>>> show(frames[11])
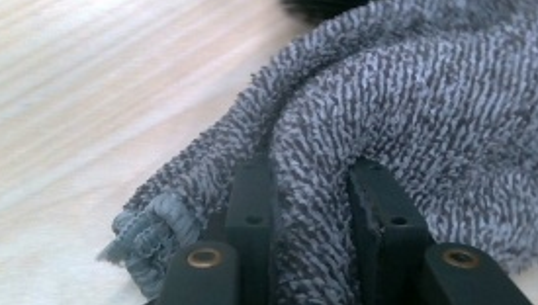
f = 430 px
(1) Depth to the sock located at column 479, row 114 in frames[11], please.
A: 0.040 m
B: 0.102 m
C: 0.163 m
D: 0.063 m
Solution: B
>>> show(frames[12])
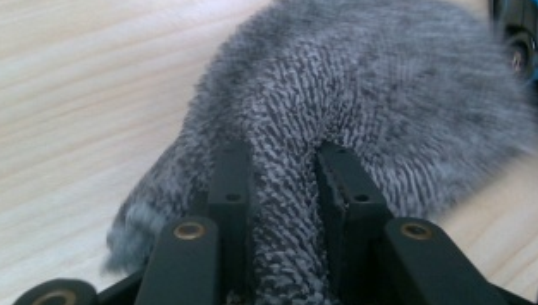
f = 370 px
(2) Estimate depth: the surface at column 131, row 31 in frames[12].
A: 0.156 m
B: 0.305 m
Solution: A
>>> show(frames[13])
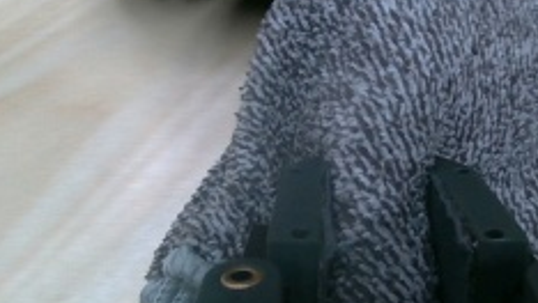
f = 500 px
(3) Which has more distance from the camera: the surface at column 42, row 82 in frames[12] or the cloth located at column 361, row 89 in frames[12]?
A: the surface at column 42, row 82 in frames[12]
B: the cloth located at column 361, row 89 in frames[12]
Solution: A
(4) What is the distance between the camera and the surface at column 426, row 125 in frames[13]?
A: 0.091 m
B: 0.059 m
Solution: A
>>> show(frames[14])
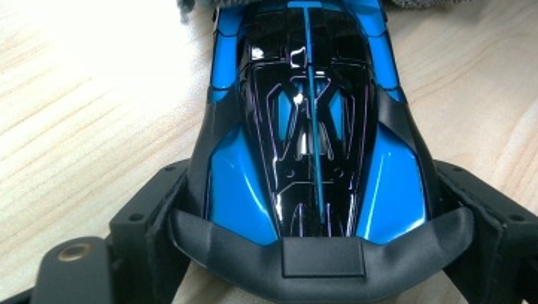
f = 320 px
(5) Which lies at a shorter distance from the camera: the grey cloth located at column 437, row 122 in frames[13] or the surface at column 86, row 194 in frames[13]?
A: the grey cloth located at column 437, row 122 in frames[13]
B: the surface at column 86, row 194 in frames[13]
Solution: A
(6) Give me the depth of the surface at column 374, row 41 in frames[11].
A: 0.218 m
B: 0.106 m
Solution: B
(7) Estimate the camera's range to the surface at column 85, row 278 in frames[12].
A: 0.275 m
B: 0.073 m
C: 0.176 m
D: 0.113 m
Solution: D
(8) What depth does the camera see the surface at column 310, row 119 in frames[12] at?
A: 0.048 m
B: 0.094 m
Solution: B
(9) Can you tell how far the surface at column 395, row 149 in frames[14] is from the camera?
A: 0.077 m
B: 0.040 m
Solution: A
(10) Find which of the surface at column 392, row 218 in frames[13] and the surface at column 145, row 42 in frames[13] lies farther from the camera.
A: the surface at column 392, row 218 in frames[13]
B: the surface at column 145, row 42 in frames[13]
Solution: B
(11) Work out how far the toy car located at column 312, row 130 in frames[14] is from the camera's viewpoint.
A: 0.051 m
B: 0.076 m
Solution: B
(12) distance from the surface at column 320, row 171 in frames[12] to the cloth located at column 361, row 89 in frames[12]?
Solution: 0.027 m
